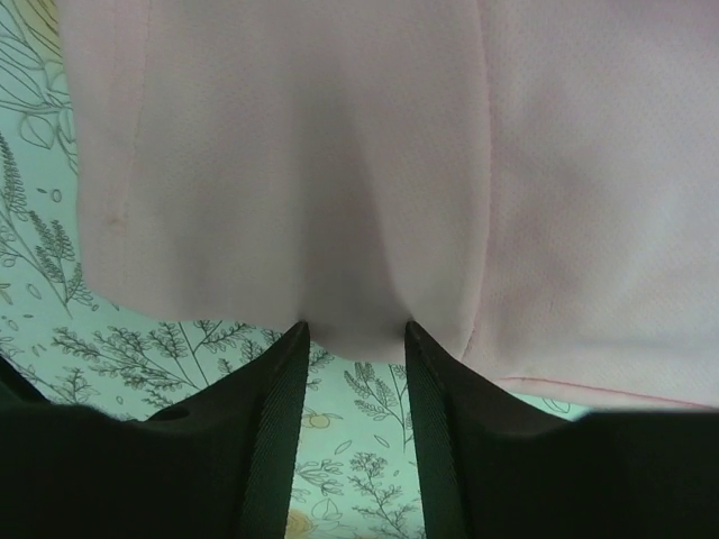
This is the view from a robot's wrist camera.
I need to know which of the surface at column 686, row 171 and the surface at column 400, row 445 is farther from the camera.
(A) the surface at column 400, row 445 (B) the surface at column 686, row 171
(A) the surface at column 400, row 445

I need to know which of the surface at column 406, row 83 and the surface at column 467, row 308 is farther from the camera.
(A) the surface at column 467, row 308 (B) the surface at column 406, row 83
(A) the surface at column 467, row 308

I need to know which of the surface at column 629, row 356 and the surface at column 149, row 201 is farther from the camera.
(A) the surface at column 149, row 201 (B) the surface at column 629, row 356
(B) the surface at column 629, row 356

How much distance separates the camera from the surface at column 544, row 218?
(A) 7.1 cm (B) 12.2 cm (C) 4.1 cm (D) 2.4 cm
(B) 12.2 cm

